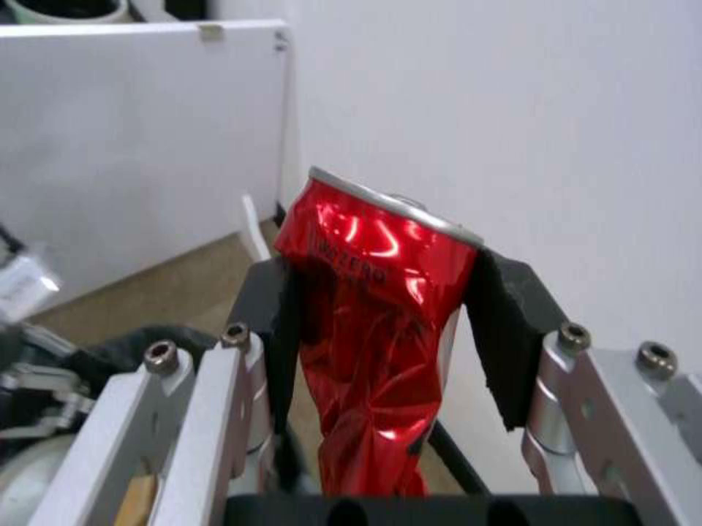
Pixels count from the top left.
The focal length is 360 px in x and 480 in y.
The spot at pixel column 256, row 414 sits 86 mm from the camera.
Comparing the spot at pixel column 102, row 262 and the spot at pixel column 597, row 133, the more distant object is the spot at pixel column 102, row 262.
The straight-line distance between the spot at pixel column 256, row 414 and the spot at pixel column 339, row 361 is 28 mm.
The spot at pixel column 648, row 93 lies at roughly 360 mm from the camera.
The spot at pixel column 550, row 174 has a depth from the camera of 449 mm.
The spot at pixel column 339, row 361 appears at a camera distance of 105 mm.
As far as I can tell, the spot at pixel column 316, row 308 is 108 mm from the camera.
